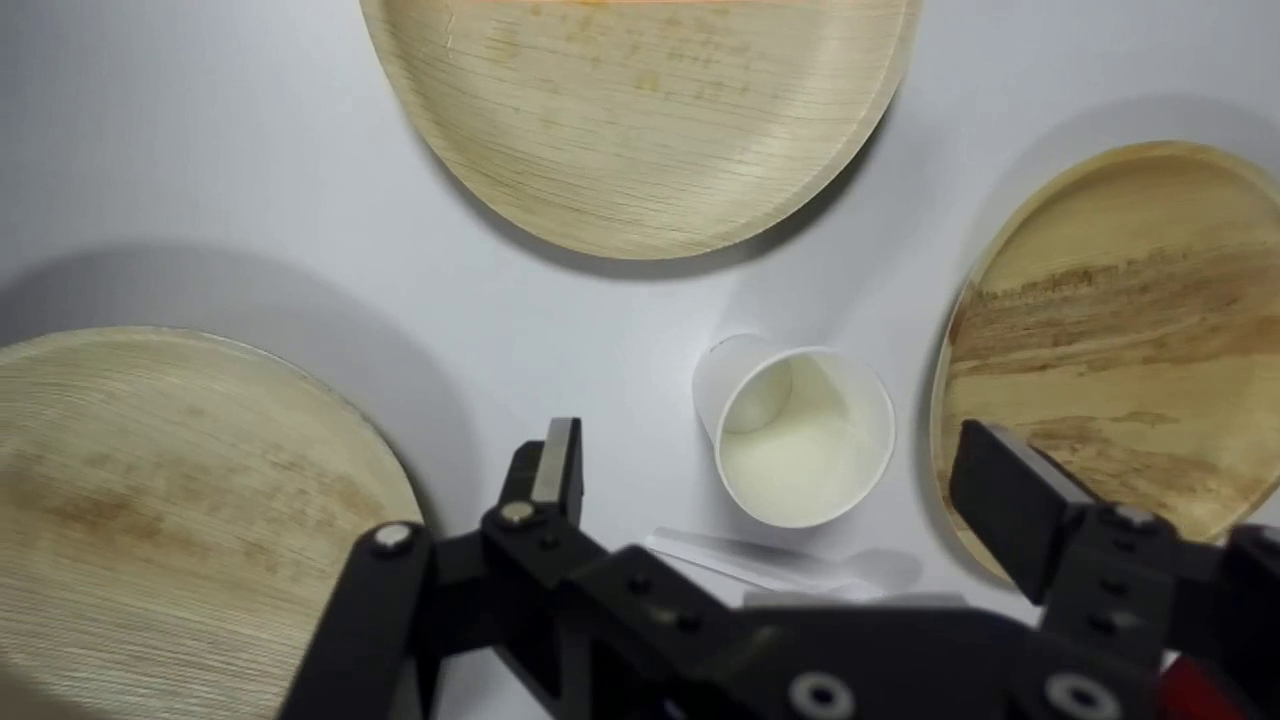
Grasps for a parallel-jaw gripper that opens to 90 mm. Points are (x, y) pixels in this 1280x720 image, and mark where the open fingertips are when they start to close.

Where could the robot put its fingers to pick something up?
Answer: [[678, 348], [772, 394]]

